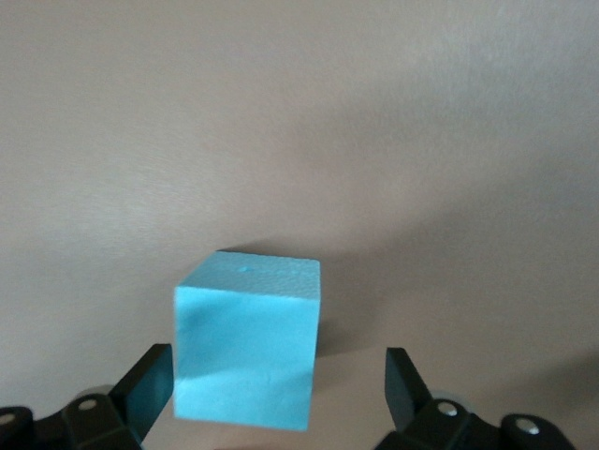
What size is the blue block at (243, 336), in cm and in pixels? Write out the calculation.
Physical size ≈ 8.0 cm
Edge pixels: (236, 423), (251, 254)
Apparent size = √((251 - 236)² + (423 - 254)²) = 170 px
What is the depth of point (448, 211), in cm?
19.7
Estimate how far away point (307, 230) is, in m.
0.201
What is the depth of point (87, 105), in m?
0.192
